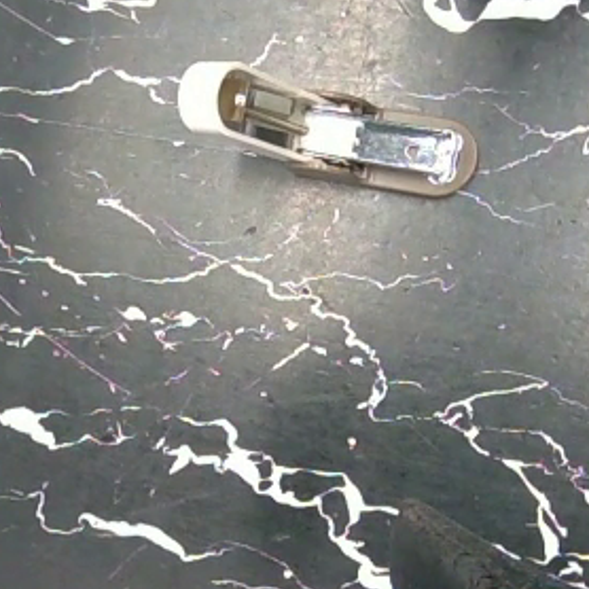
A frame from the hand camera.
Point to a stapler.
(329, 130)
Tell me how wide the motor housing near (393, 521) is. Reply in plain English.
This photo doesn't show any motor housing.
